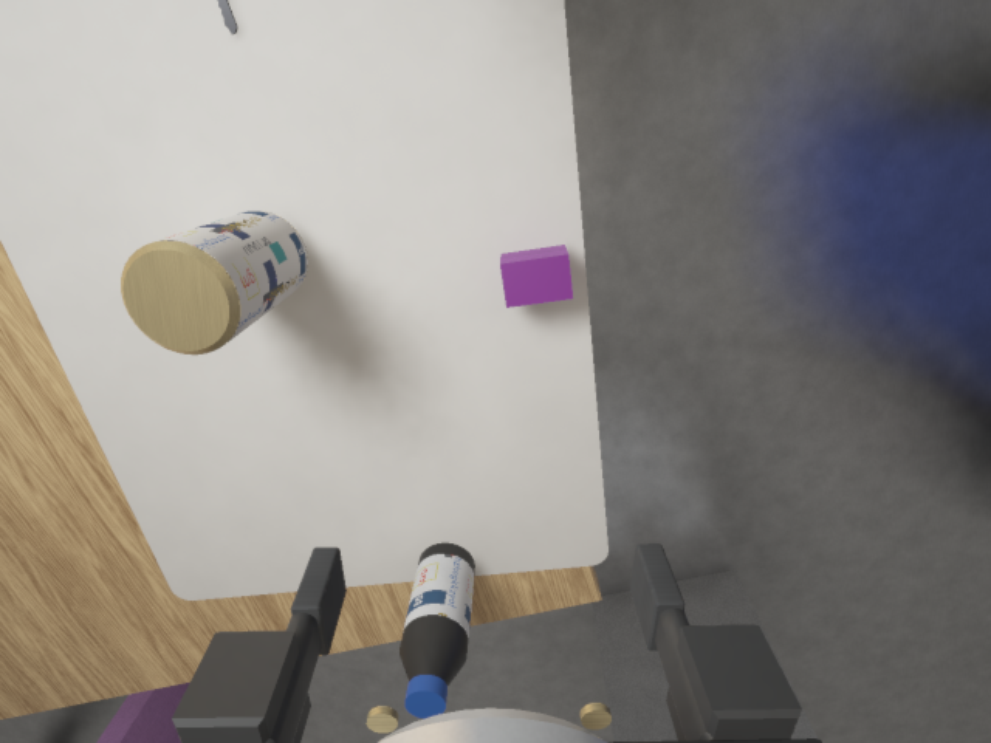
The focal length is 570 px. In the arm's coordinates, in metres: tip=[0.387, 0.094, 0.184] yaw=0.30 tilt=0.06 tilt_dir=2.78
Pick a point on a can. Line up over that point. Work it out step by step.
Can: pixel (212, 280)
Where the gripper would land: (505, 288)
Gap right in the picture ≈ -0.157 m
Gap up in the picture ≈ 0.027 m
Picture right, in the arm's axes = (cos(yaw), sin(yaw)) = (cos(0.30), sin(0.30)) = (0.955, 0.296)
Picture up, in the arm's axes = (-sin(yaw), cos(yaw)) = (-0.296, 0.955)
Move = gap right · picture right + gap up · picture up = -0.157 · (0.955, 0.296) + 0.027 · (-0.296, 0.955) = (-0.158, -0.021) m
New position = tip + move = (0.387, 0.094) + (-0.158, -0.021) = (0.229, 0.073) m
Distance to move = √((-0.158)² + (-0.021)²) = 0.159 m
Lined up to begin with (within 0.02 m)? 0.159 ≥ 0.02, so no
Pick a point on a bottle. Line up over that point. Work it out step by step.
Bottle: pixel (437, 627)
Where the gripper would land: (505, 288)
Gap right in the picture ≈ -0.048 m
Gap up in the picture ≈ -0.254 m
Picture right, in the arm's axes = (cos(yaw), sin(yaw)) = (cos(0.30), sin(0.30)) = (0.955, 0.296)
Picture up, in the arm's axes = (-sin(yaw), cos(yaw)) = (-0.296, 0.955)
Move = gap right · picture right + gap up · picture up = -0.048 · (0.955, 0.296) + (-0.254) · (-0.296, 0.955) = (0.029, -0.257) m
New position = tip + move = (0.387, 0.094) + (0.029, -0.257) = (0.416, -0.163) m
Distance to move = √(0.029² + (-0.257)²) = 0.259 m
Lined up to begin with (within 0.02 m)? 0.259 ≥ 0.02, so no
